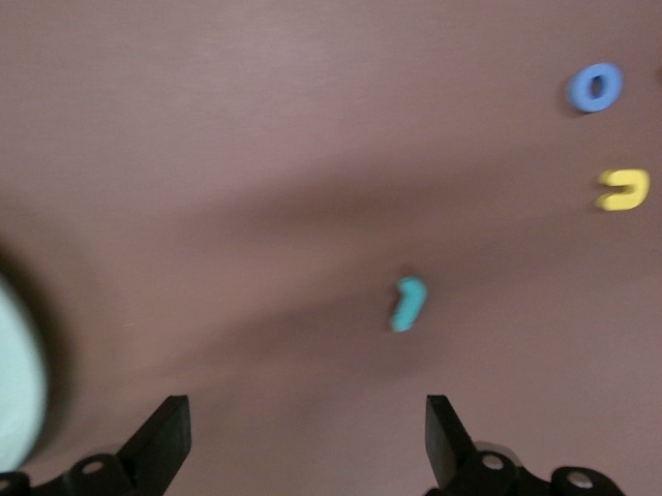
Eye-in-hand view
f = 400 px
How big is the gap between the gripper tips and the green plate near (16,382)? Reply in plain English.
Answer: The distance from the fingertips to the green plate near (16,382) is 18.7 centimeters.
